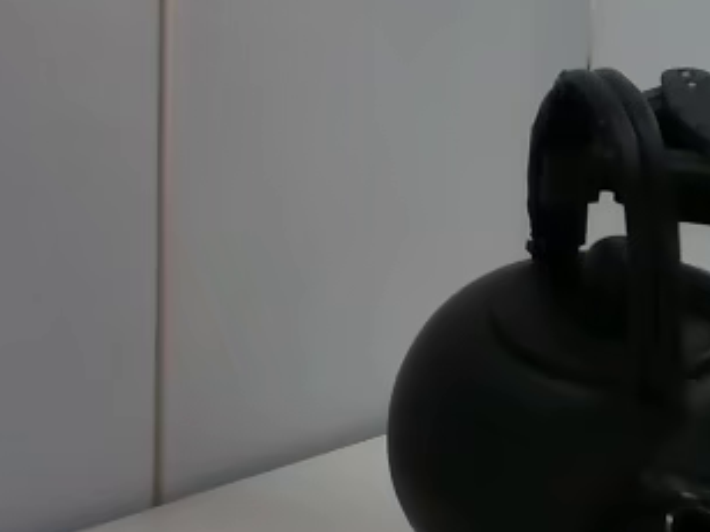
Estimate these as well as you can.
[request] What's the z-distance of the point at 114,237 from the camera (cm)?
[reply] 60.7
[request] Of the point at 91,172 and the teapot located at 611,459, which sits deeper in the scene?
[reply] point at 91,172
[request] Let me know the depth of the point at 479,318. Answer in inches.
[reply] 14.9
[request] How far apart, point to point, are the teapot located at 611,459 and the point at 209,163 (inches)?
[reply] 13.6
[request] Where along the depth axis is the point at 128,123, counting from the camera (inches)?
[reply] 23.8
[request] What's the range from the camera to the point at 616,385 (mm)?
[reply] 348
